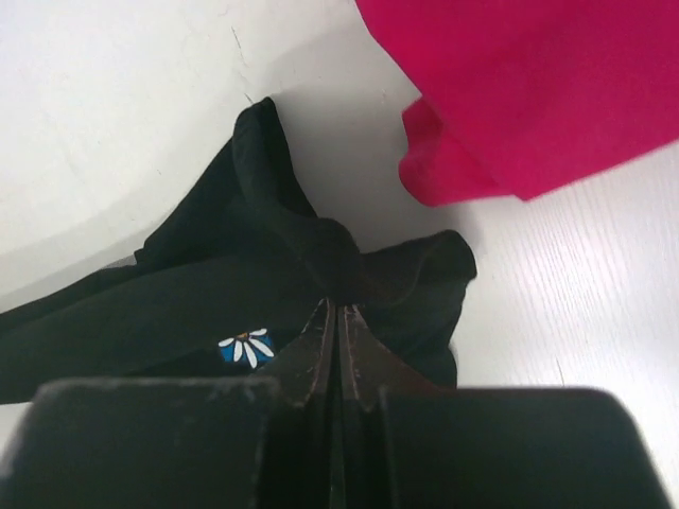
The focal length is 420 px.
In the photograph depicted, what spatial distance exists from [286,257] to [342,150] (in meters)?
0.098

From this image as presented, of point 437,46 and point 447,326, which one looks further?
point 447,326

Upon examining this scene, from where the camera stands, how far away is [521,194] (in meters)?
0.237

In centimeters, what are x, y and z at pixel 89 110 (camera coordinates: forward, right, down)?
(37.3, -22.9, -13.6)

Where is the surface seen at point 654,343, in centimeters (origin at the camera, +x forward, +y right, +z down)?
(27.5, 21.1, 5.6)

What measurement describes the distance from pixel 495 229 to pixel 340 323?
202 mm

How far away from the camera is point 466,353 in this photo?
0.328 m

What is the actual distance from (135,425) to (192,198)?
352 mm

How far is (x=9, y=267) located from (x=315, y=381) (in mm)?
590

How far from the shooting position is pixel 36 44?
0.366 metres

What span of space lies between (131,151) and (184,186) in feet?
0.202

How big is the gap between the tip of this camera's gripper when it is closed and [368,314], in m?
0.161

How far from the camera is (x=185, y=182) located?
365mm

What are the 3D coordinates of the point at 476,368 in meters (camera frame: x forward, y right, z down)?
(0.329, 0.109, 0.087)

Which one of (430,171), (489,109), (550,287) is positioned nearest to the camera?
(489,109)

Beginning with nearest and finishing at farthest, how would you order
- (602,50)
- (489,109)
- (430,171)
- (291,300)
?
(602,50) → (489,109) → (430,171) → (291,300)

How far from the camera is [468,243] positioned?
295 millimetres

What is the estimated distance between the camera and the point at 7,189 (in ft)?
1.484

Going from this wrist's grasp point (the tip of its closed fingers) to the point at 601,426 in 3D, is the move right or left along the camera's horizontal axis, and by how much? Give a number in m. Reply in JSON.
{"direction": "right", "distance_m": 0.021}

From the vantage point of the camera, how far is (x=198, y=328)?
0.355 m

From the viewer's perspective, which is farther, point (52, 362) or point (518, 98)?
point (52, 362)

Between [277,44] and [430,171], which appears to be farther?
[277,44]

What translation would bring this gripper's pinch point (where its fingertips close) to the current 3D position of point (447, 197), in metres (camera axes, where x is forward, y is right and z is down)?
(0.101, 0.066, -0.055)

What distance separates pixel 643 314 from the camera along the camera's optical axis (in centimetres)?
27.1

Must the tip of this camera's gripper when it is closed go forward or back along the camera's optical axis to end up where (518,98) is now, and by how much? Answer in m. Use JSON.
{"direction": "forward", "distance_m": 0.047}

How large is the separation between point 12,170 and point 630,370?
0.601 meters

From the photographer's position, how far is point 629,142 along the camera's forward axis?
0.201 meters
